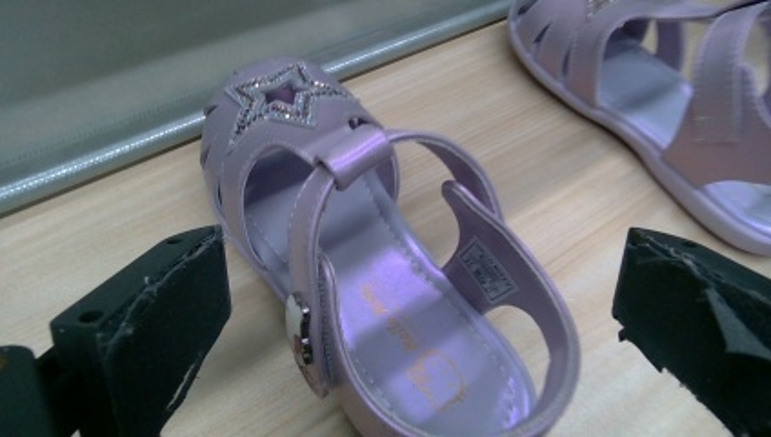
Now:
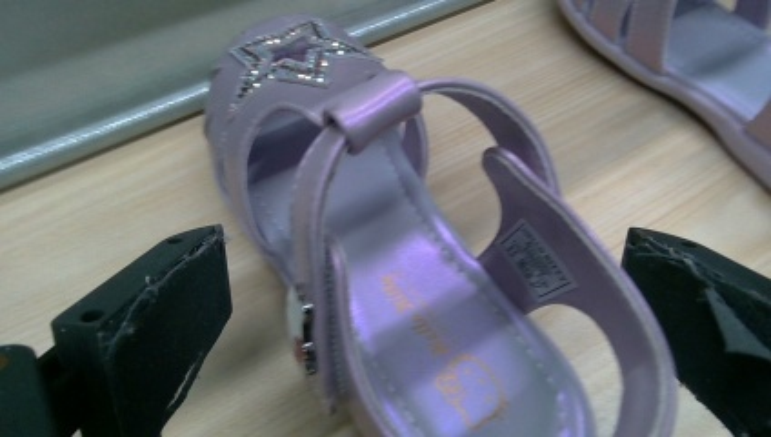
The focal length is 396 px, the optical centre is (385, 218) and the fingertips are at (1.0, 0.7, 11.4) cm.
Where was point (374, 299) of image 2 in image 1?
[355, 305]
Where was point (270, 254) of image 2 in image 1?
[263, 268]
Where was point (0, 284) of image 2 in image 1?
[9, 302]
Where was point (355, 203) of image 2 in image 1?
[337, 223]
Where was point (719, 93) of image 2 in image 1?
[641, 125]
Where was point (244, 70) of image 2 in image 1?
[239, 109]
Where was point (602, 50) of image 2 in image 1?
[548, 85]
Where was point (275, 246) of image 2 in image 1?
[267, 261]
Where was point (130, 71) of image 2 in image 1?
[125, 101]
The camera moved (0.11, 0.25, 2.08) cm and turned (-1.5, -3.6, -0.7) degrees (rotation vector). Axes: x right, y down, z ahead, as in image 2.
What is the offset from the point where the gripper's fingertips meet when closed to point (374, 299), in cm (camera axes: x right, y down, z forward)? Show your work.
Same point in image 1: (355, 305)
Lens distortion: small
Corrected for the turn = (355, 305) rotated by (1.5, 3.6, 0.7) degrees = (379, 294)
Shift in x = 379 − 374 = 5 px, too small to triangulate
Depth by eye ≈ 11.5 cm
Right of the camera = (x − centre x) × depth / focal length = (374 − 385) × 11.5 / 396 = -0.3 cm
Down from the camera = (y − centre y) × depth / focal length = (299 − 218) × 11.5 / 396 = 2.4 cm
From the fingertips = (right, down, depth) − fingertips = (-0.3, 2.4, 11.5) − (1.0, 0.7, 11.4) = (-1.3, 1.7, 0.1) cm
Between the fingers? maybe
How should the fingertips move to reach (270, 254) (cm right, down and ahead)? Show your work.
Same point in image 1: (263, 268)
Lens distortion: small
Corrected for the turn = (263, 268) rotated by (1.5, 3.6, 0.7) degrees = (290, 255)
Shift in x = 290 − 270 = 20 px
Pixels from centre = 290 − 385 = -95 px
Depth = (focal length × move right − pixels from centre × move ahead) / shift = (396 × 0.11 − (-95) × 2.08) / 20 = (43.56 − (-197.6)) / 20 = 241.16 / 20 = 12.1 cm
Right of the camera = (x − centre x) × depth / focal length = (270 − 385) × 12.1 / 396 = -3.5 cm
Down from the camera = (y − centre y) × depth / focal length = (254 − 218) × 12.1 / 396 = 1.1 cm
From the fingertips = (right, down, depth) − fingertips = (-3.5, 1.1, 12.1) − (1.0, 0.7, 11.4) = (-4.5, 0.4, 0.7) cm
Between the fingers? maybe
